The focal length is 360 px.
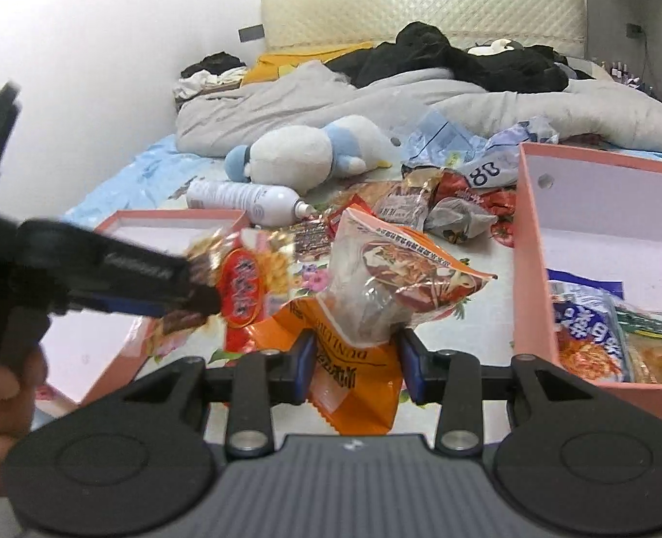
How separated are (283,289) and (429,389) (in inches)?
6.87

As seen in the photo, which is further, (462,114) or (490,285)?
(462,114)

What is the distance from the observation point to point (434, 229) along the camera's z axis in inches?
17.22

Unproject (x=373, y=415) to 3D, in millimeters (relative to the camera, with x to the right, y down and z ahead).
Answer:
(16, 57, 131)

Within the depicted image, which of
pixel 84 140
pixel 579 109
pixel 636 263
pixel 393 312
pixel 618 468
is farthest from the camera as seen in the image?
pixel 84 140

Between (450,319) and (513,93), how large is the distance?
62.6 cm

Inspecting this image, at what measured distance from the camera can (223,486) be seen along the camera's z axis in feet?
0.153

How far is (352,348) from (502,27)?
203.9 cm

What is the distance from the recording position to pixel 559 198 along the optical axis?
39.0 cm

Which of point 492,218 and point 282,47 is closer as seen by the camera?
point 492,218

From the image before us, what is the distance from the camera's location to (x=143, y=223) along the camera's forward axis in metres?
0.601

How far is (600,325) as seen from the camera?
24.5cm

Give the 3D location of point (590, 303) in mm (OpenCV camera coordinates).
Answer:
(236, 35, 268)

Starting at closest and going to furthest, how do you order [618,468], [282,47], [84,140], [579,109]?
[618,468] → [579,109] → [84,140] → [282,47]

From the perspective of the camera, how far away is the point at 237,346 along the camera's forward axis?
0.238m

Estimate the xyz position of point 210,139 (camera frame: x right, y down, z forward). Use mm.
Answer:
(-305, -318, 829)

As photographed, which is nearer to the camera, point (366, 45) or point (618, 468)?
point (618, 468)

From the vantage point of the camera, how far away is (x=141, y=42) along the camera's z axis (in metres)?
1.444

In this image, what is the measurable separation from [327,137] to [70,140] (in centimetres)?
136.1

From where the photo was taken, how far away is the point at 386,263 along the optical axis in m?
0.133

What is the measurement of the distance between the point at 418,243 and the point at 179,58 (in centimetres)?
224.0

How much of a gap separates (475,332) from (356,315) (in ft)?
0.768

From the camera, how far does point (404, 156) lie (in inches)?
22.35
